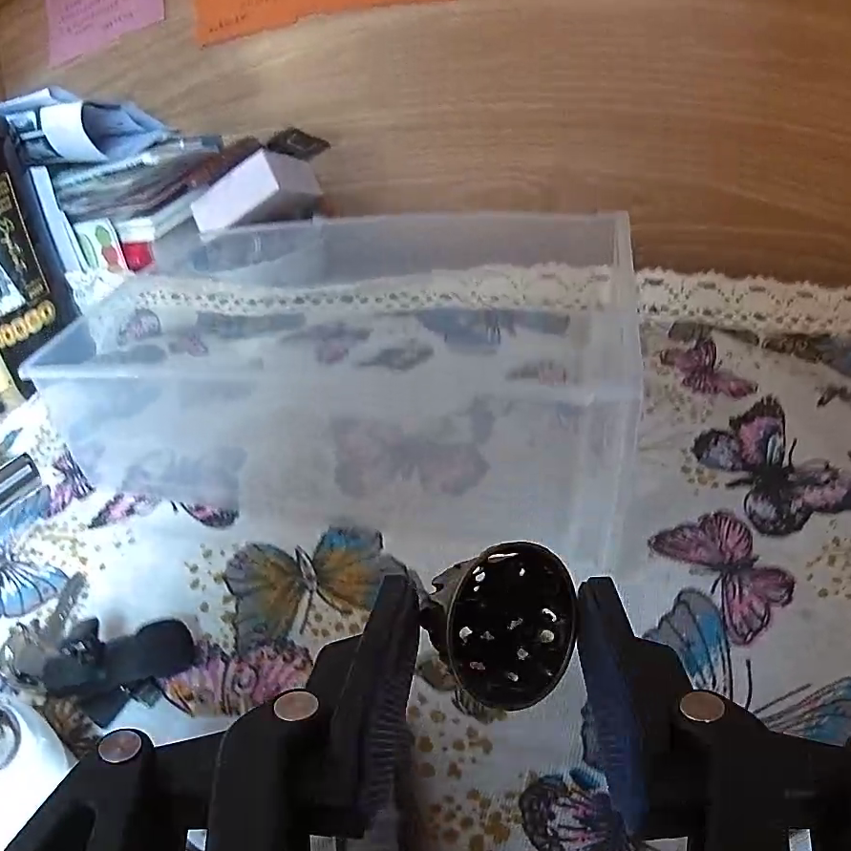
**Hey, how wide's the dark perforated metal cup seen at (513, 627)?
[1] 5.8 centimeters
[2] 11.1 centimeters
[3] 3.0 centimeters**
[3]

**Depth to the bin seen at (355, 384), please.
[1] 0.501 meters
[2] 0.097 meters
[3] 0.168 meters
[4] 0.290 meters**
[3]

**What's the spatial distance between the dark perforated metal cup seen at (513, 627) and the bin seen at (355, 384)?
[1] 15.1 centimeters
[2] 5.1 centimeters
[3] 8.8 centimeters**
[3]

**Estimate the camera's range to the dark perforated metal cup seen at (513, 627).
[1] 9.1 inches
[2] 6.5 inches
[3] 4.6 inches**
[3]

